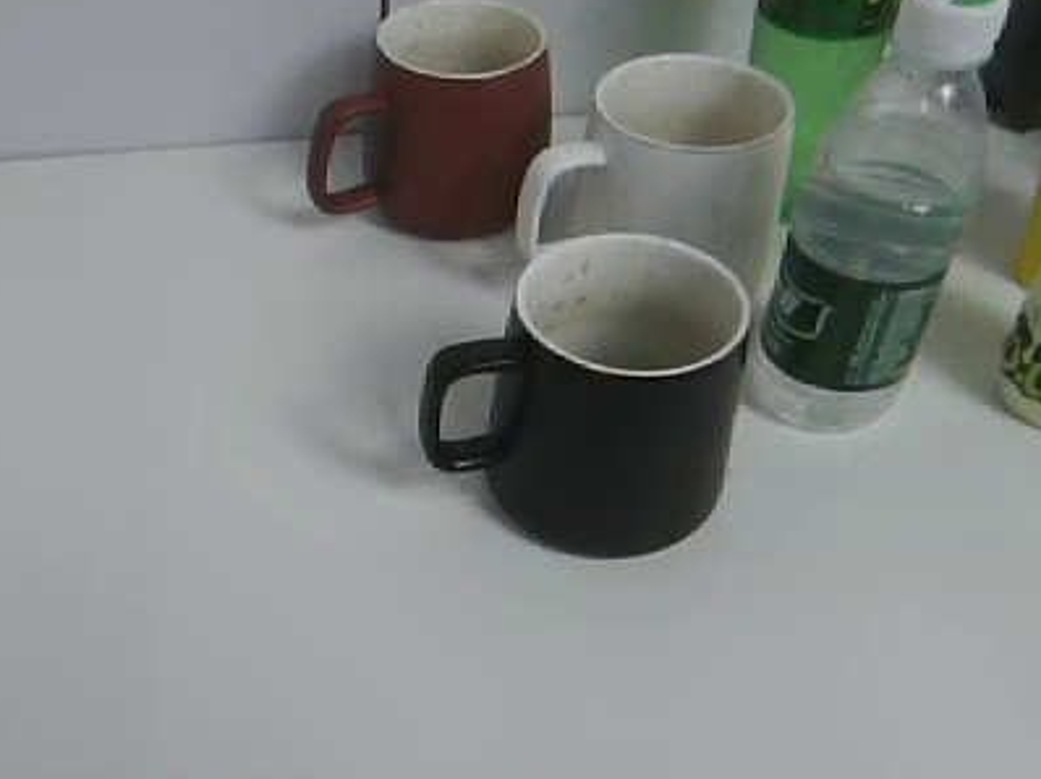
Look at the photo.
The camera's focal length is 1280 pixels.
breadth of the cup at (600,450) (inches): 4.2
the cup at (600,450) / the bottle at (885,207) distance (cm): 13.2
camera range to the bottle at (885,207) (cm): 45.3
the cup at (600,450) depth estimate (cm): 44.5
